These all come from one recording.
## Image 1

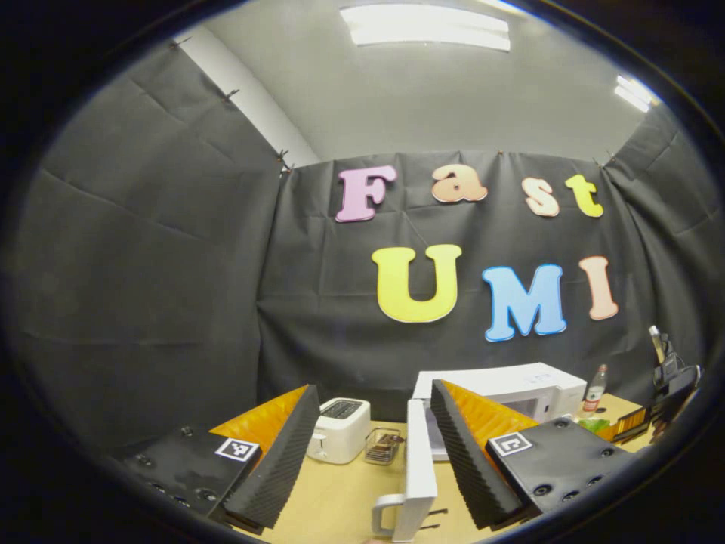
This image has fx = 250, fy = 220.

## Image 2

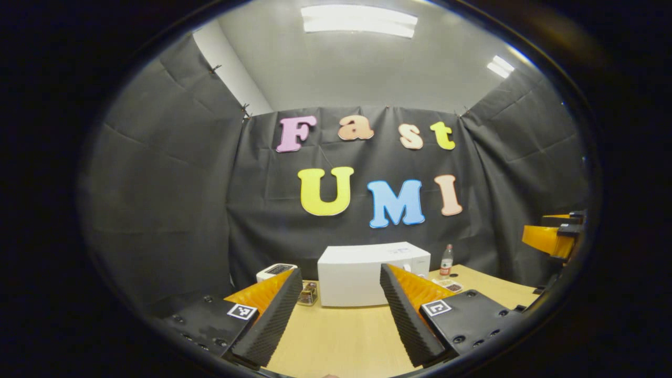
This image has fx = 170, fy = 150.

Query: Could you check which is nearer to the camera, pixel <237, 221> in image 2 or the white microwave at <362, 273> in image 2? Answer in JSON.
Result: {"answer": "white microwave at <362, 273> in image 2"}
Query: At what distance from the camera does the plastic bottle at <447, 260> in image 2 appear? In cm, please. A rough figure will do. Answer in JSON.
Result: {"answer_cm": 68}
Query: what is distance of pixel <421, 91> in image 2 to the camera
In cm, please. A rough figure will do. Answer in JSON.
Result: {"answer_cm": 183}
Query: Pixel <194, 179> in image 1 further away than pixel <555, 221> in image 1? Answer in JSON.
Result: {"answer": false}
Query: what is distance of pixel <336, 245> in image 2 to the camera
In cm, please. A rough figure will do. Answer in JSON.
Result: {"answer_cm": 94}
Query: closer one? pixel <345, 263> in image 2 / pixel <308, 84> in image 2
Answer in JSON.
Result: {"answer": "pixel <345, 263> in image 2"}
